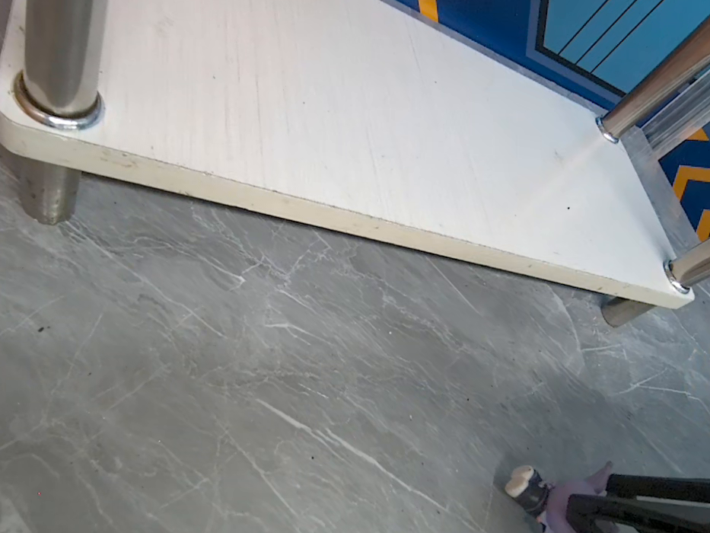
Q: depth from camera for the surface at (103, 189)
[inches]
A: about 10.7 in
Q: Find the distance between the surface at (21, 113) and the surface at (419, 501). [inches]
A: about 9.9 in
Q: Could you estimate how far the surface at (457, 333) is from the camera, in inches?
A: about 14.1 in
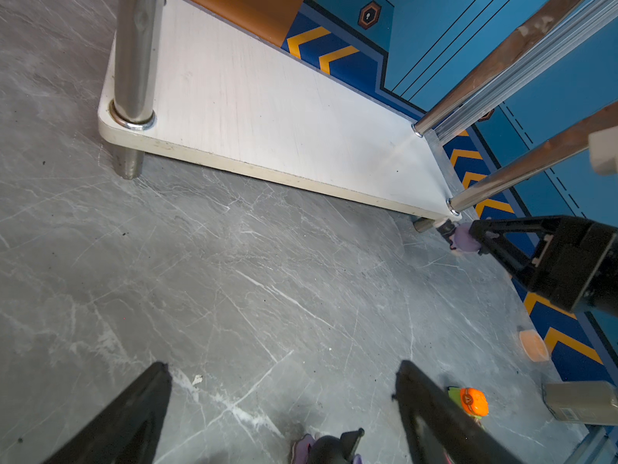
Q: depth from camera for the surface at (329, 416)
[inches]
A: about 9.8 in
Q: Find the distance between the surface at (41, 180) and the surface at (179, 340). [inches]
A: about 6.3 in
Q: Could you estimate how far the surface at (564, 370) is from the camera, in inches?
A: about 25.0 in
